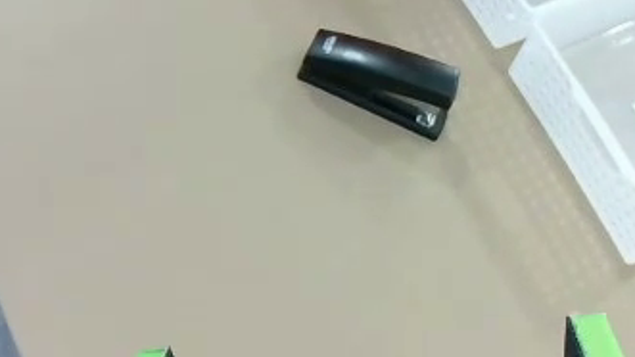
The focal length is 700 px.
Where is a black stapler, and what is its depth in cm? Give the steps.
Location: (403, 87)
Edges: (309, 50), (450, 106)
Span in the image = √((450 − 309)² + (106 − 50)²) = 152 px
Actual span ≈ 11.0 cm
Distance from the camera = focal length × actual span ÷ span in the image = 700 × 11.0 ÷ 152 = 50.7 cm
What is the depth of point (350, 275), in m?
0.48
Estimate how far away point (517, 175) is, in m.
0.54
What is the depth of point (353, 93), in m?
0.53
